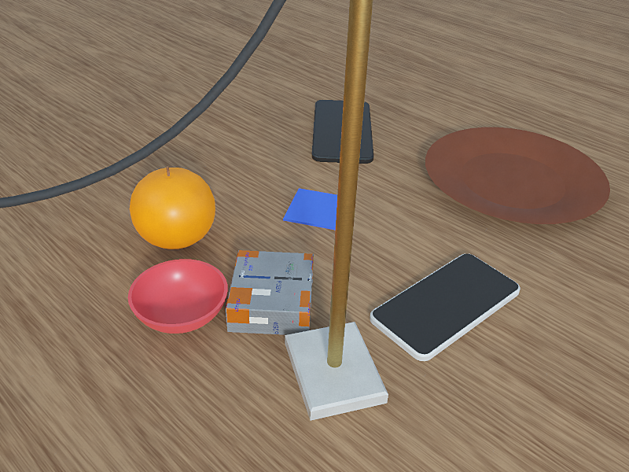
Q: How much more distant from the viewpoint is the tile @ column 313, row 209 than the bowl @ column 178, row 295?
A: 115 mm
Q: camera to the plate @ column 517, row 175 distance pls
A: 750 mm
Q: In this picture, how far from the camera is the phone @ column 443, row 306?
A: 563 mm
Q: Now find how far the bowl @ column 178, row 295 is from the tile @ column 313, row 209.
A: 189 mm
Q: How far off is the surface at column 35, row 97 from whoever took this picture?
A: 886 mm
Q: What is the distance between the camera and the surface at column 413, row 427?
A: 471 mm
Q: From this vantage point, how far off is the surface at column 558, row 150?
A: 783 mm
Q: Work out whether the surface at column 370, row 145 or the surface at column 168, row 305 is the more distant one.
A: the surface at column 370, row 145
